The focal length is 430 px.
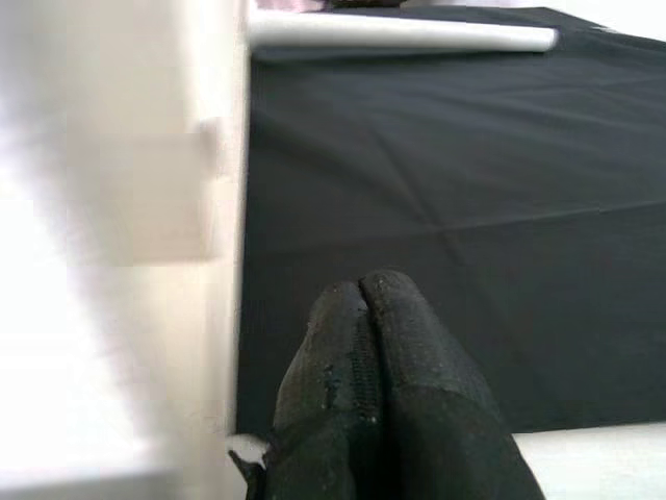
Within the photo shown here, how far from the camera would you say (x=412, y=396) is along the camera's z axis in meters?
0.058

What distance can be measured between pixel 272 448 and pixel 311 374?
12mm

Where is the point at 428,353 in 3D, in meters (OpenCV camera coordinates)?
(0.014, 0.016, 0.062)

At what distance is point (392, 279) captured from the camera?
8.2 cm

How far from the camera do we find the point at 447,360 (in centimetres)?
6.2

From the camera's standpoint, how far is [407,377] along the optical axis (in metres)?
0.060

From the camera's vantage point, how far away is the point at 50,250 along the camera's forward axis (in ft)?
0.311

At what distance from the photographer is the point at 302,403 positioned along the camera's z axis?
0.061 metres

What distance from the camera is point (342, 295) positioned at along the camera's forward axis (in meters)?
0.078

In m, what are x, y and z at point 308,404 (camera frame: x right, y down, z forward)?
(-0.004, 0.023, 0.060)

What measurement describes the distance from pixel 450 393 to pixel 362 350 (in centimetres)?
1.4

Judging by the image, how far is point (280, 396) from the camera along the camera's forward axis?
6.8 cm

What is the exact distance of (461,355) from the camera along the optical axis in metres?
0.065

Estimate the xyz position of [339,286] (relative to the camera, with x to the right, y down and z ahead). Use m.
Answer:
(0.001, 0.008, 0.084)
